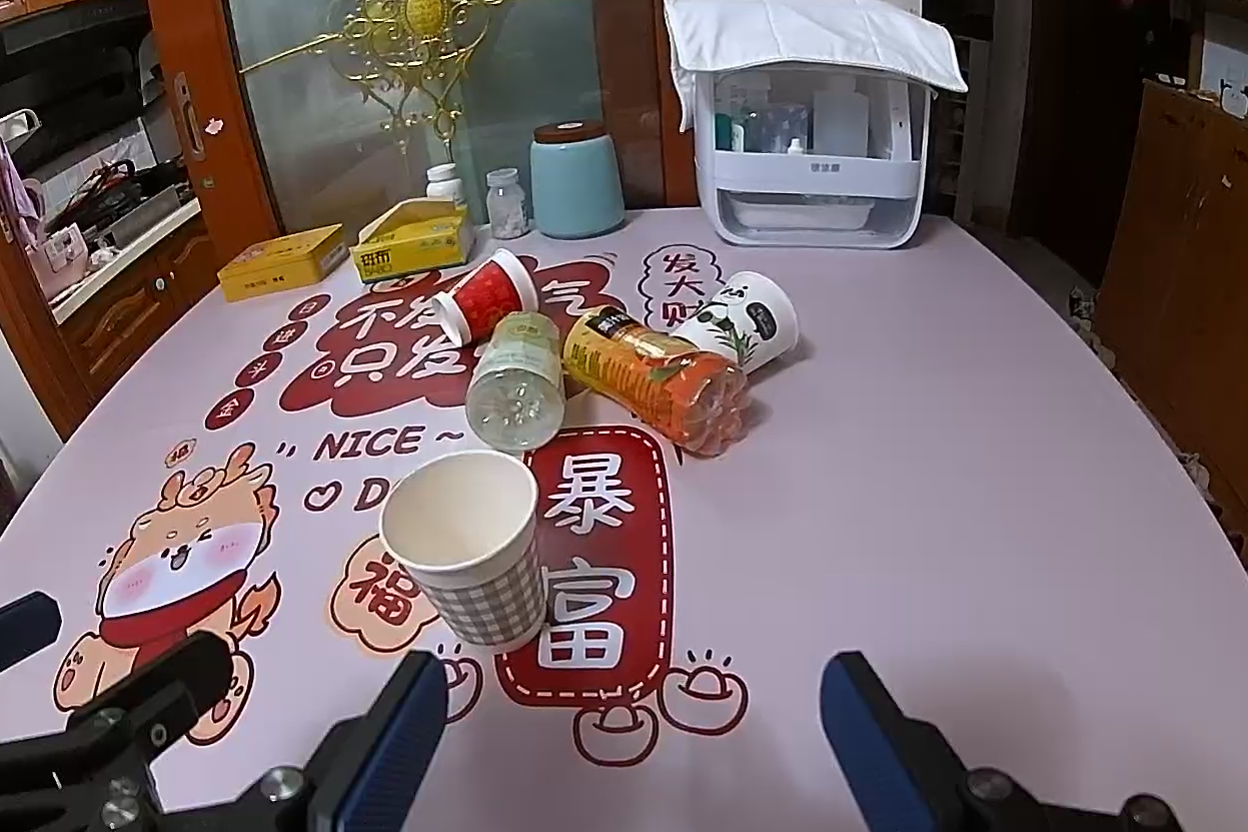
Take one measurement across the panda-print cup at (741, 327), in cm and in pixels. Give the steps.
Real size ~ 6.2 cm
Opposite edges: (713, 296), (770, 359)
Size in pixels = sqrt((770 - 713)**2 + (359 - 296)**2) = 85 px
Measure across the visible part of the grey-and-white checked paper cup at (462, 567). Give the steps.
Real size ~ 9.2 cm
Opposite edges: (455, 454), (468, 642)
Size in pixels = sqrt((468 - 455)**2 + (642 - 454)**2) = 188 px
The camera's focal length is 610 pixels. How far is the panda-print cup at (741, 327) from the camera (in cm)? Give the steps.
Distance from the camera = focal length * real size / size in pixels = 610 * 6.2 / 85 = 44.5 cm
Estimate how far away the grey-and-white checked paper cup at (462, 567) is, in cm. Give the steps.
Distance from the camera = focal length * real size / size in pixels = 610 * 9.2 / 188 = 29.9 cm
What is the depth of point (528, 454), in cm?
41.4
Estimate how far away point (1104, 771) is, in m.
0.220
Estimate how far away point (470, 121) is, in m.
0.707
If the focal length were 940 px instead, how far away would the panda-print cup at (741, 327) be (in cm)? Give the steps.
Distance from the camera = focal length * real size / size in pixels = 940 * 6.2 / 85 = 68.6 cm
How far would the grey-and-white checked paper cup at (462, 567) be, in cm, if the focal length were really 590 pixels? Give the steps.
Distance from the camera = focal length * real size / size in pixels = 590 * 9.2 / 188 = 28.9 cm
